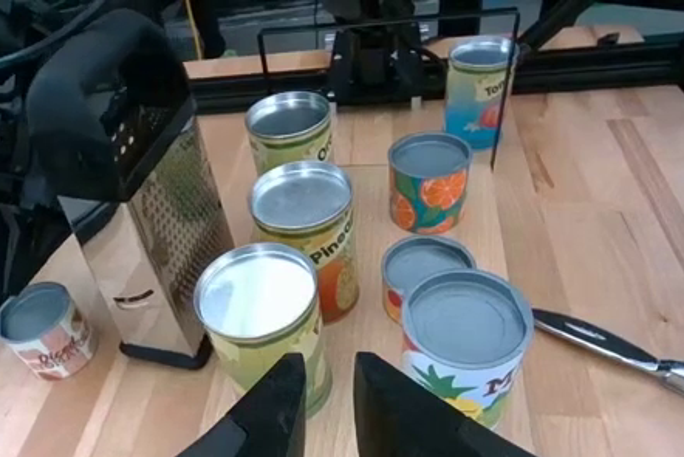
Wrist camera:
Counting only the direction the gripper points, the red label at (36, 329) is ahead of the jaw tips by 27.1 cm.
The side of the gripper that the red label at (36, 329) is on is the left.
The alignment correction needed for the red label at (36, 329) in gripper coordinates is 20.9 cm left and 11.7 cm down.
